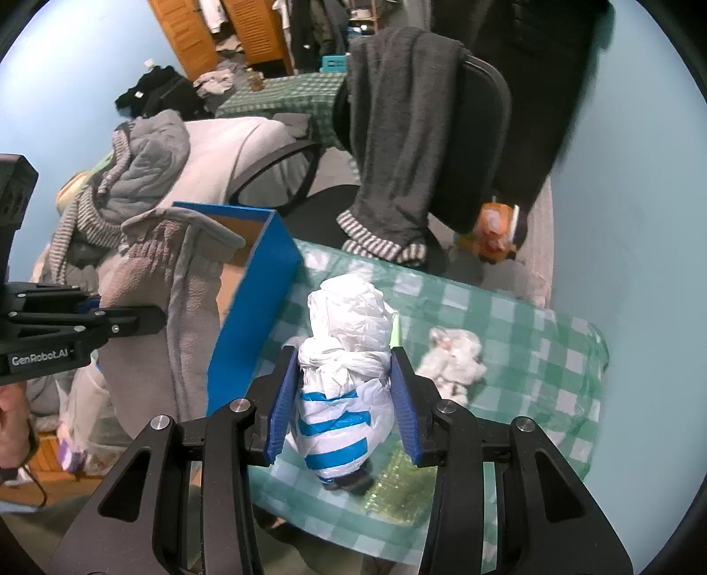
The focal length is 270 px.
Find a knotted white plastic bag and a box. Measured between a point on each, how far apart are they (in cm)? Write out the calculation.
Knotted white plastic bag: pixel (344, 416), depth ~ 9.4 cm
Box: pixel (256, 280), depth ~ 31.6 cm
Offset in the image plane ~ 11.7 cm
Depth offset = 31.6 - 9.4 = 22.2 cm
Distance = sqrt(offset in the image plane**2 + depth offset**2) = sqrt(11.7**2 + 22.2**2) = 25.1 cm
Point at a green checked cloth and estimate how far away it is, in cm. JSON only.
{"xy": [546, 360], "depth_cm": 28.4}
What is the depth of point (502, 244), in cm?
76.2
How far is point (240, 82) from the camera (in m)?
1.584
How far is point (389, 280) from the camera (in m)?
0.378
